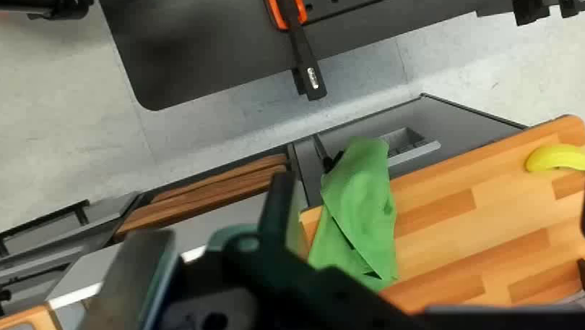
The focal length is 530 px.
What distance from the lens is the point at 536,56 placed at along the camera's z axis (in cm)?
133.2

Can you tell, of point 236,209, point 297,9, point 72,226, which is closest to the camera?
point 297,9

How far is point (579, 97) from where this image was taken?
1367mm

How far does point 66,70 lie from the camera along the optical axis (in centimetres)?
134.8

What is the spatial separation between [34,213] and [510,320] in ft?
4.950

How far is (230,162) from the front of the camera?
4.612 feet

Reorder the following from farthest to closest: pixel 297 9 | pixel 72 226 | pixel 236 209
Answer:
pixel 72 226 > pixel 236 209 > pixel 297 9

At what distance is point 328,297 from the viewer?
0.091 metres

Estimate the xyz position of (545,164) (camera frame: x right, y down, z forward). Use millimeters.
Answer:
(331, 0, 663)

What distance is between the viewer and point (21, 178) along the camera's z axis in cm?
141.5

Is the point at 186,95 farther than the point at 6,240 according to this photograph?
No

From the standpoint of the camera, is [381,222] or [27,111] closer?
[381,222]

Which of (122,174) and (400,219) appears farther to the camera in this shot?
(122,174)

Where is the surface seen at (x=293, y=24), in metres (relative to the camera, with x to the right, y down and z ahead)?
(0.002, -0.162, 0.609)

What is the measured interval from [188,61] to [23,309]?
0.385m

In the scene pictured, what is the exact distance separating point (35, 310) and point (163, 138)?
72.6cm

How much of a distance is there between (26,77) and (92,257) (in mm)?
717

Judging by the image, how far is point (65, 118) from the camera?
137.6 centimetres

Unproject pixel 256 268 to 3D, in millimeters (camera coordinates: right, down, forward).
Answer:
(-7, 20, 108)

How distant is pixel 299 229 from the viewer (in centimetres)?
15.8

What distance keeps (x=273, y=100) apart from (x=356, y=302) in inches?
50.70

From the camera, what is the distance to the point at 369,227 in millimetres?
659

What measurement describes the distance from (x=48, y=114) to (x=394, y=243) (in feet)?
3.359
